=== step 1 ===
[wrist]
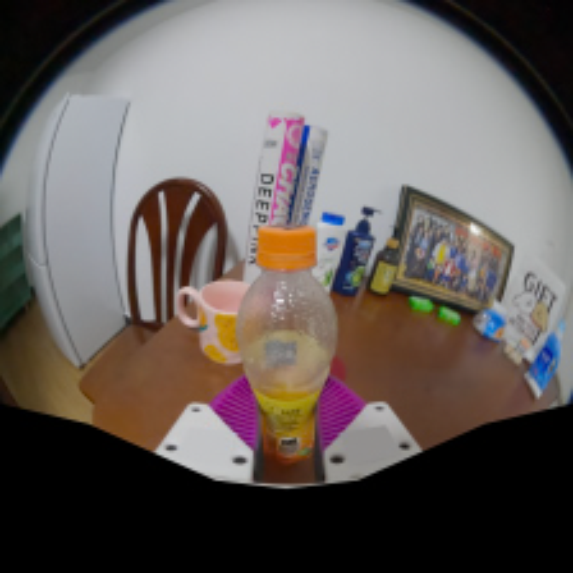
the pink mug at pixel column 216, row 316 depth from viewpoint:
0.273 meters
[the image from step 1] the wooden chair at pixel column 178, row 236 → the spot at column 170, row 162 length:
0.357 meters
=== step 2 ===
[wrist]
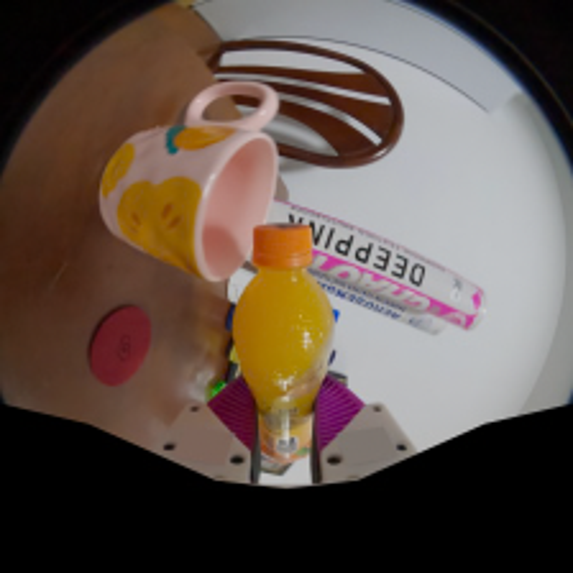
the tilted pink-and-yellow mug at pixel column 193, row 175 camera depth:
0.080 meters
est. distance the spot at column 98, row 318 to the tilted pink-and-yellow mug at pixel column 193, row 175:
0.152 meters
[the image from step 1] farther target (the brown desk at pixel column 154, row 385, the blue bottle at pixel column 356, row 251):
The blue bottle
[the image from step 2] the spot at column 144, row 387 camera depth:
0.224 meters
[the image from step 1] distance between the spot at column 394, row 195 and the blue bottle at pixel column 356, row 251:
0.311 meters
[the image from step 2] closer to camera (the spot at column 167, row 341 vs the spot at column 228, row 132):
The spot at column 228, row 132
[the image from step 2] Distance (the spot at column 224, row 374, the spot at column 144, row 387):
0.408 meters
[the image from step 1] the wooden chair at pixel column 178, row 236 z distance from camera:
0.704 meters
